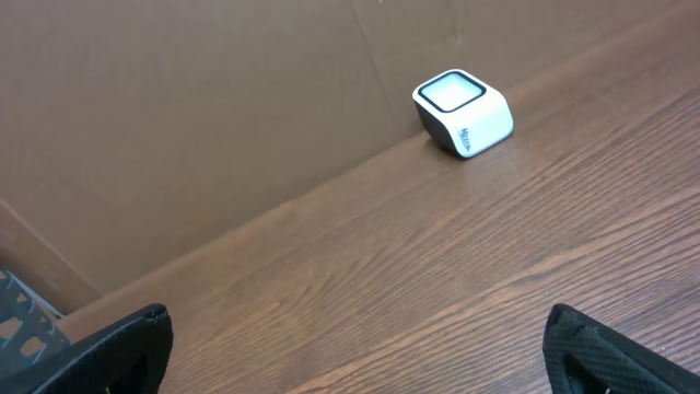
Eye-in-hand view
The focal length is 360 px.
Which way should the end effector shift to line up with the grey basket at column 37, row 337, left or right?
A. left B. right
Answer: A. left
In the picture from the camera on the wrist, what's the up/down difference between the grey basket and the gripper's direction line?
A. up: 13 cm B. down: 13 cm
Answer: B. down: 13 cm
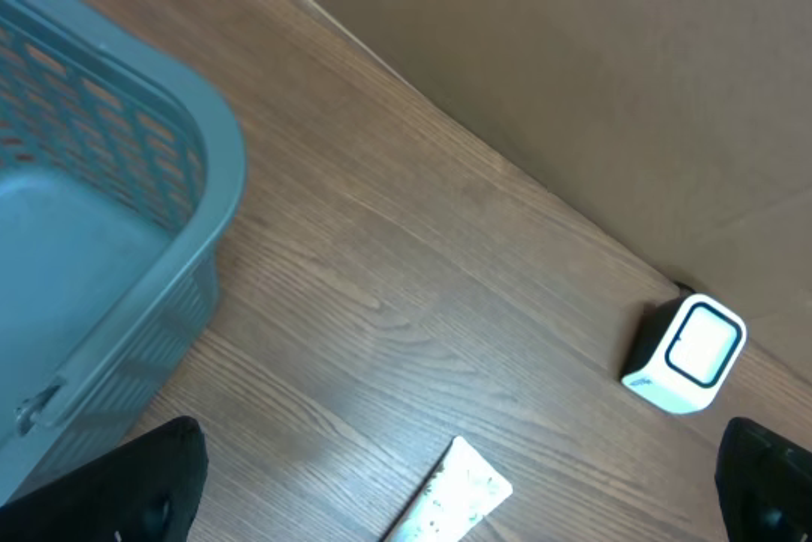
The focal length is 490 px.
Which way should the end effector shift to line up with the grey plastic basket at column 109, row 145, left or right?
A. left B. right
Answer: A. left
